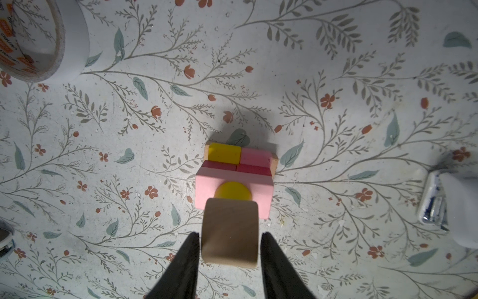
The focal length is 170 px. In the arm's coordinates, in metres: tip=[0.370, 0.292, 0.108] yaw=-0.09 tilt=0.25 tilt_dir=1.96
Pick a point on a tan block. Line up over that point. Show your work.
Tan block: pixel (230, 233)
Going straight down, the gripper lands at: (228, 241)
Gap right in the image ~ 0.002 m
Gap up in the image ~ 0.012 m
Image right, in the arm's axes = (cos(yaw), sin(yaw)) = (cos(-0.09), sin(-0.09)) = (0.996, -0.090)
Image up, in the arm's axes = (-sin(yaw), cos(yaw)) = (0.090, 0.996)
Move = gap right * image right + gap up * image up = 0.002 * (0.996, -0.090) + 0.012 * (0.090, 0.996) = (0.003, 0.012) m
New position = tip + move = (0.370, 0.292) + (0.003, 0.012) = (0.373, 0.304) m
Distance to move = sqrt(0.003**2 + 0.012**2) = 0.012 m
Lined up already (within 0.02 m)? 0.012 < 0.02, so yes
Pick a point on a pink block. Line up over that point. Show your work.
Pink block: pixel (207, 191)
Going straight down, the gripper lands at: (228, 241)
Gap right in the image ~ -0.021 m
Gap up in the image ~ 0.008 m
Image right, in the arm's axes = (cos(yaw), sin(yaw)) = (cos(-0.09), sin(-0.09)) = (0.996, -0.090)
Image up, in the arm's axes = (-sin(yaw), cos(yaw)) = (0.090, 0.996)
Move = gap right * image right + gap up * image up = -0.021 * (0.996, -0.090) + 0.008 * (0.090, 0.996) = (-0.020, 0.010) m
New position = tip + move = (0.370, 0.292) + (-0.020, 0.010) = (0.350, 0.302) m
Distance to move = sqrt((-0.020)**2 + 0.010**2) = 0.022 m
Lined up already (within 0.02 m)? 0.022 >= 0.02, so no
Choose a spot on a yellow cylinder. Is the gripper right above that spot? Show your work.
Yellow cylinder: pixel (233, 188)
Going straight down, the gripper lands at: (228, 241)
Gap right in the image ~ 0.000 m
Gap up in the image ~ 0.013 m
Image right, in the arm's axes = (cos(yaw), sin(yaw)) = (cos(-0.09), sin(-0.09)) = (0.996, -0.090)
Image up, in the arm's axes = (-sin(yaw), cos(yaw)) = (0.090, 0.996)
Move = gap right * image right + gap up * image up = 0.000 * (0.996, -0.090) + 0.013 * (0.090, 0.996) = (0.001, 0.013) m
New position = tip + move = (0.370, 0.292) + (0.001, 0.013) = (0.371, 0.305) m
Distance to move = sqrt(0.001**2 + 0.013**2) = 0.013 m
Lined up (within 0.02 m)? 0.013 < 0.02, so yes
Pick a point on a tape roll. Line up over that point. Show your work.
Tape roll: pixel (65, 39)
Going straight down, the gripper lands at: (228, 241)
Gap right in the image ~ -0.150 m
Gap up in the image ~ 0.121 m
Image right, in the arm's axes = (cos(yaw), sin(yaw)) = (cos(-0.09), sin(-0.09)) = (0.996, -0.090)
Image up, in the arm's axes = (-sin(yaw), cos(yaw)) = (0.090, 0.996)
Move = gap right * image right + gap up * image up = -0.150 * (0.996, -0.090) + 0.121 * (0.090, 0.996) = (-0.139, 0.134) m
New position = tip + move = (0.370, 0.292) + (-0.139, 0.134) = (0.231, 0.426) m
Distance to move = sqrt((-0.139)**2 + 0.134**2) = 0.193 m
Lined up already (within 0.02 m)? 0.193 >= 0.02, so no
